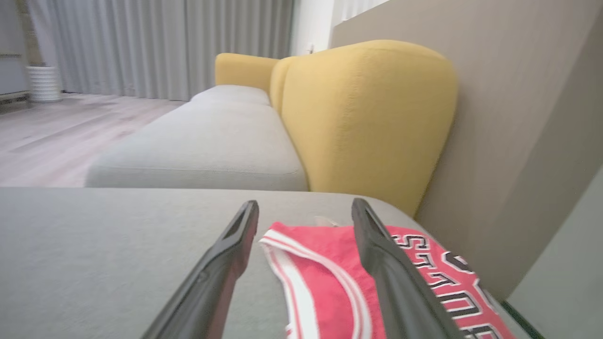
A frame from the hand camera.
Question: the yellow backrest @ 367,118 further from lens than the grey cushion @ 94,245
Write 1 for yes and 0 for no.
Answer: 1

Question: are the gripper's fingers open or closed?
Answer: open, with a gap between them

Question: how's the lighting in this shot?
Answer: it's bright and fairly even, with a slightly washed-out look.

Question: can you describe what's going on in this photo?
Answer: a dark two-fingered gripper is reaching over a grey surface where a red piece of clothing with white stripes and dark lettering is lying. behind it is a sofa with a yellow back and grey seat. there's a pale wood-look floor and grey curtains further back.

